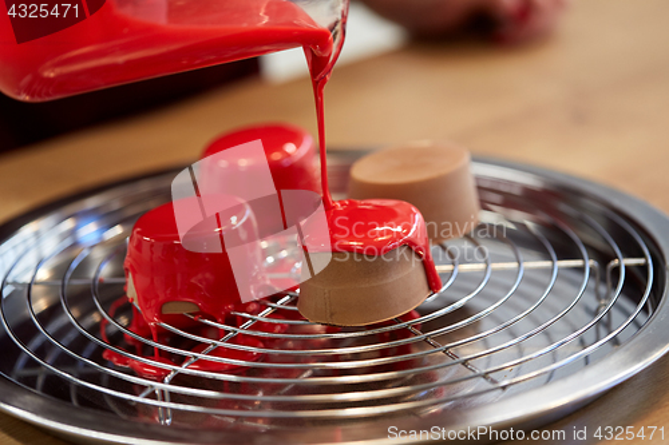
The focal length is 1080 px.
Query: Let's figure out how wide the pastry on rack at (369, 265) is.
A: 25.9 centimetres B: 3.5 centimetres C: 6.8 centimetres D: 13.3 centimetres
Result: C
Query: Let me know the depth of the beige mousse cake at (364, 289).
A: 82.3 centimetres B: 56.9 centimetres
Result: B
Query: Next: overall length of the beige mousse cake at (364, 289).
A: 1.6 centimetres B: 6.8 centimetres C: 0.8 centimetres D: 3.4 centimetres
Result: B
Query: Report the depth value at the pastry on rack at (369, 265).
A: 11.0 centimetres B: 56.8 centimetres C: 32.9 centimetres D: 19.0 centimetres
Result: B
